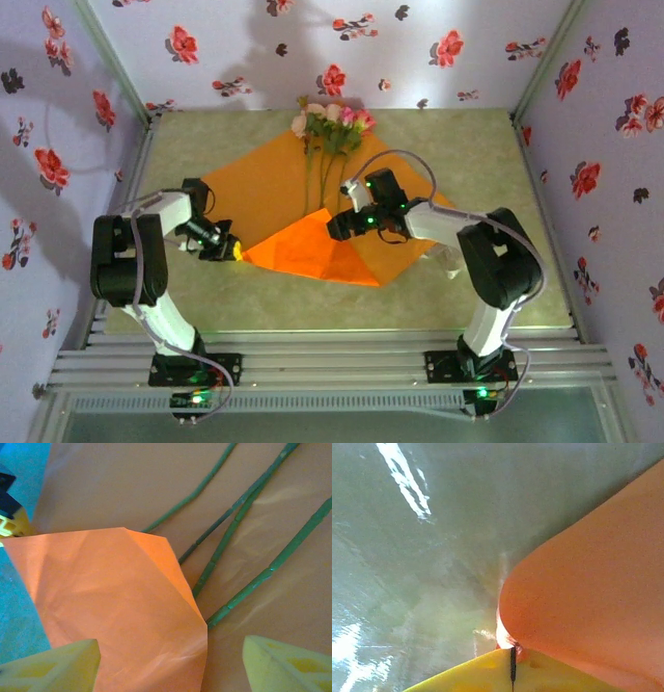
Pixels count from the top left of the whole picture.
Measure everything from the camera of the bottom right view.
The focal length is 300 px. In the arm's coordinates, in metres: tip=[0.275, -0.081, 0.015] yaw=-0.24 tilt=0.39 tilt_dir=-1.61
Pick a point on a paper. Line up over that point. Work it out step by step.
Paper: pixel (647, 584)
Where the gripper would land: (513, 640)
Error right in the picture ≈ 0.033 m
Error up in the picture ≈ 0.030 m
Picture right, in the arm's axes = (cos(yaw), sin(yaw)) = (cos(-0.24), sin(-0.24)) = (0.971, -0.238)
Picture up, in the arm's axes = (-sin(yaw), cos(yaw)) = (0.238, 0.971)
Move = error right × picture right + error up × picture up = 0.033 × (0.971, -0.238) + 0.030 × (0.238, 0.971) = (0.039, 0.021) m
New position = tip + move = (0.275, -0.081) + (0.039, 0.021) = (0.314, -0.060) m
Length of the move = √(0.039² + 0.021²) = 0.044 m
Lined up to begin with (within 0.02 m)? 0.044 ≥ 0.02, so no
